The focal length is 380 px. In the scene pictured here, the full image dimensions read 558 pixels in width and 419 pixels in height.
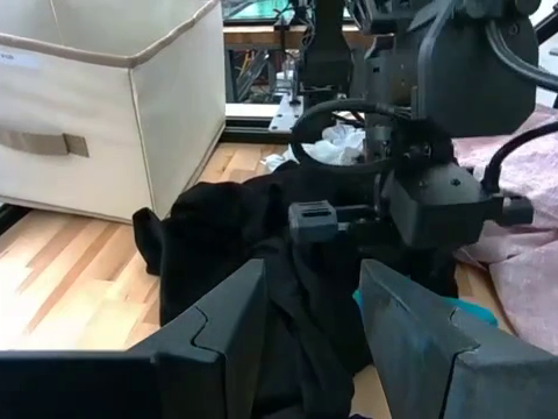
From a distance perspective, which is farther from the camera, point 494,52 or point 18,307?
point 18,307

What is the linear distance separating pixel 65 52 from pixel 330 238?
28.8cm

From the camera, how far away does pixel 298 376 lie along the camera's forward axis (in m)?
0.250

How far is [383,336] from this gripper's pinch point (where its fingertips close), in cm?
2.8

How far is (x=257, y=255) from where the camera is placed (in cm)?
33.9

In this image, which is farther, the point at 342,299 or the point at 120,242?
the point at 120,242

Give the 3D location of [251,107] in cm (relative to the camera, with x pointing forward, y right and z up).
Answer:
(74.6, -5.4, 20.1)

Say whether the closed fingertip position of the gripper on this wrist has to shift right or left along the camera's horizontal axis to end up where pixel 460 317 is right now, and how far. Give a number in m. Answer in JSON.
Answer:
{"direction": "right", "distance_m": 0.023}

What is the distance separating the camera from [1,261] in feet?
1.406

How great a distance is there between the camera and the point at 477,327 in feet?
0.216

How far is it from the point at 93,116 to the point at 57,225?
180 millimetres

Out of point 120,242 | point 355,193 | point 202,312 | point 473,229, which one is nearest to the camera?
point 202,312

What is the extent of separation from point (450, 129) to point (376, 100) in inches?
2.46

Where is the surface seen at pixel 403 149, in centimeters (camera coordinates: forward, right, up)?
(25.6, 8.5, 4.1)

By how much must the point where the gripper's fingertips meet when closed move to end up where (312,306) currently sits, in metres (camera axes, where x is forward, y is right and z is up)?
(0.177, 0.014, -0.054)

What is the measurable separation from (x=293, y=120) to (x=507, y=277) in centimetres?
42.4

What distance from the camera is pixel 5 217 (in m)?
0.483

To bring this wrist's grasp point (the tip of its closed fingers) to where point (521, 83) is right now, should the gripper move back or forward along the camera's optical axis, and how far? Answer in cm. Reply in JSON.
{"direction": "forward", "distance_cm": 7.4}

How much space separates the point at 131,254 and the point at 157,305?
9.0cm

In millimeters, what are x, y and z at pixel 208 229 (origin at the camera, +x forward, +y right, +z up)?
(362, -67, -19)

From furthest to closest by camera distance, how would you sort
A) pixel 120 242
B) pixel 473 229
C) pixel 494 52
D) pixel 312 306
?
1. pixel 120 242
2. pixel 312 306
3. pixel 473 229
4. pixel 494 52

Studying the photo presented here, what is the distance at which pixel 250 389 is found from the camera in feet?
0.271

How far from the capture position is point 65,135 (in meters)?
0.401

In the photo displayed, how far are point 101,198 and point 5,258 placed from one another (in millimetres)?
127

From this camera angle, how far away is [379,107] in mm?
225

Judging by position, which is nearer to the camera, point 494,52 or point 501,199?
point 494,52

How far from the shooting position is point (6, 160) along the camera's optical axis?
44.1cm
